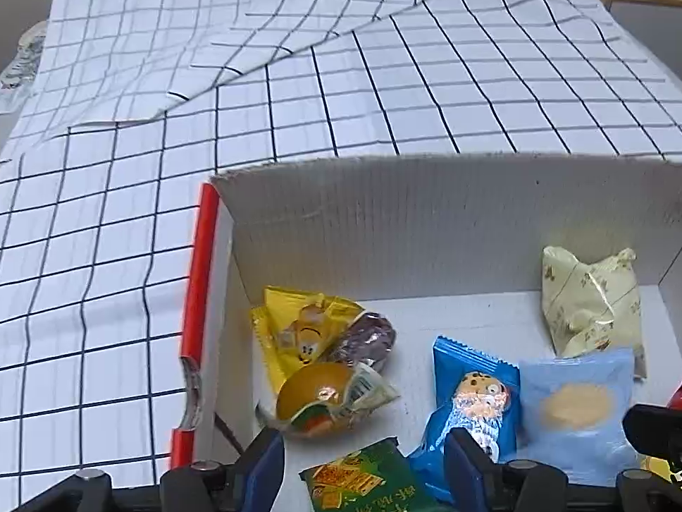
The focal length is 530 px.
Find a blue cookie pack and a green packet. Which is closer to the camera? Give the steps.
Blue cookie pack: pixel (477, 386), depth ≈ 25.5 cm
Green packet: pixel (371, 504), depth ≈ 20.1 cm
Depths: 20.1 < 25.5
Answer: green packet
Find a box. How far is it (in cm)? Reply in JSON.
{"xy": [438, 243], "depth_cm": 28.5}
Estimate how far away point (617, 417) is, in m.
0.215
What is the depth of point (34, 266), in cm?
34.8
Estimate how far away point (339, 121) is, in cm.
42.1
